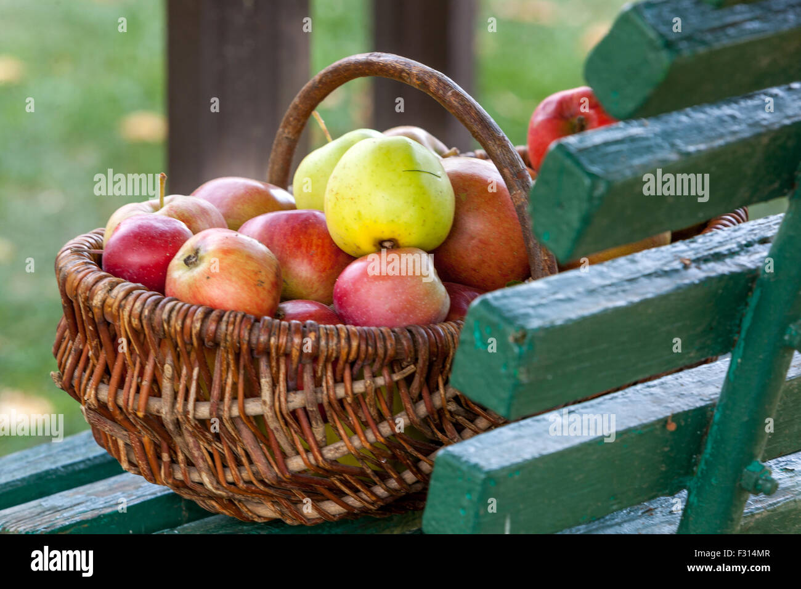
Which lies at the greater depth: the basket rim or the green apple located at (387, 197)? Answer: the green apple
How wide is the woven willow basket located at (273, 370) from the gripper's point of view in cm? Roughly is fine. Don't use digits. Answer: twenty-seven centimetres
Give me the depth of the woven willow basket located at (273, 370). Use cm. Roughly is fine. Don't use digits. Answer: sixty-seven centimetres
